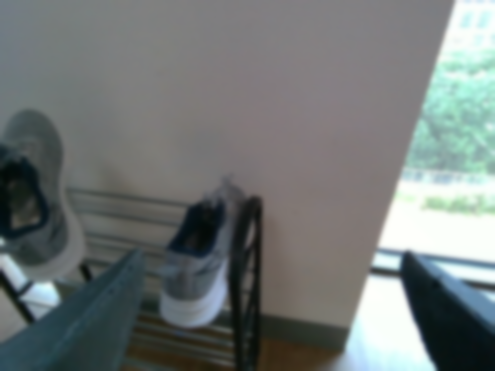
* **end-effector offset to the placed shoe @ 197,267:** Left: 71 mm, down: 206 mm, forward: 207 mm.
